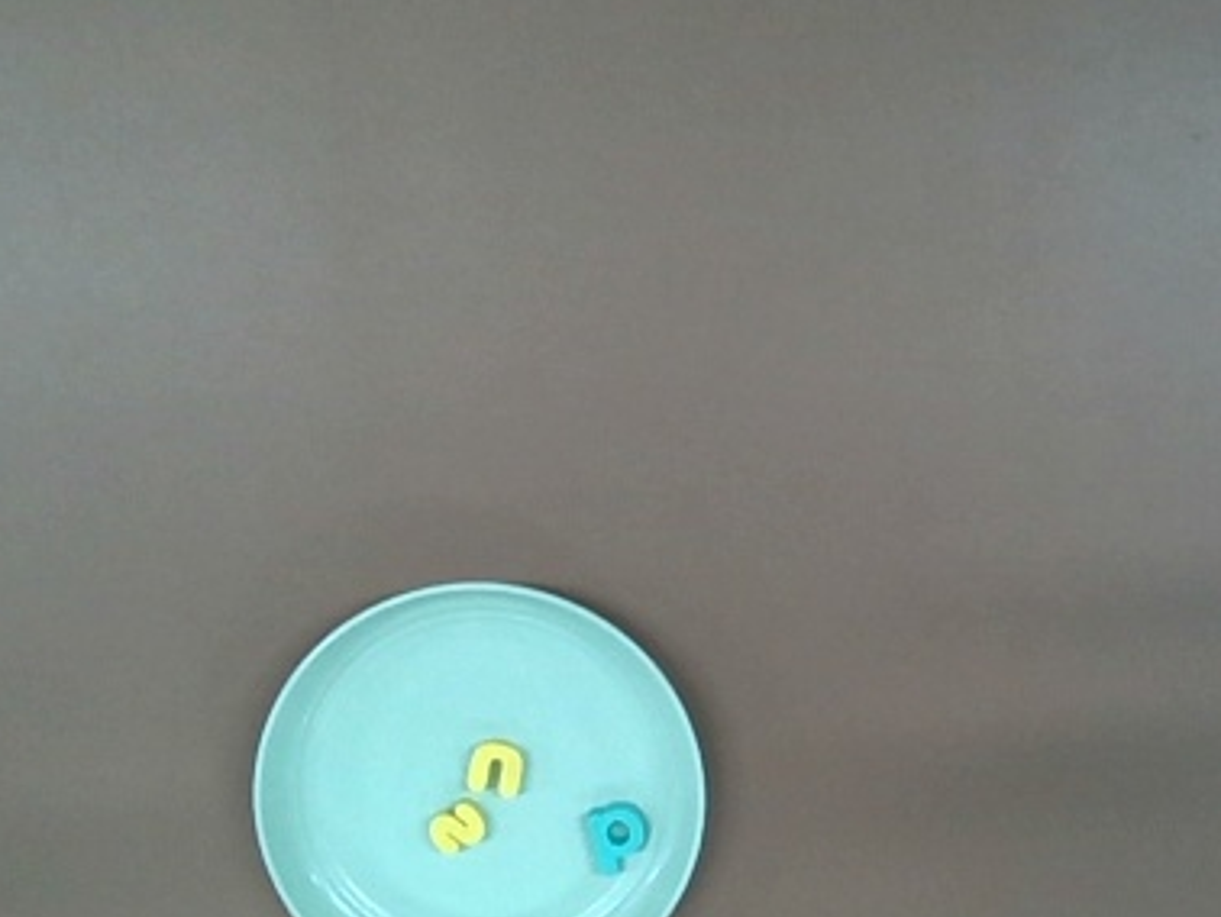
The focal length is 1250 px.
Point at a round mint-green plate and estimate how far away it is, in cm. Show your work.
Location: (492, 699)
Opposite edges: (256, 797), (702, 797)
Span in the image = 702 - 256 = 446 px
Actual span: about 19.6 cm
Depth = focal length * actual span / span in the image = 1250 * 19.6 / 446 = 54.9 cm
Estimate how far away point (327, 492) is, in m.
0.551
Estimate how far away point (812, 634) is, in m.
0.567
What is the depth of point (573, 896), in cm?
57.6
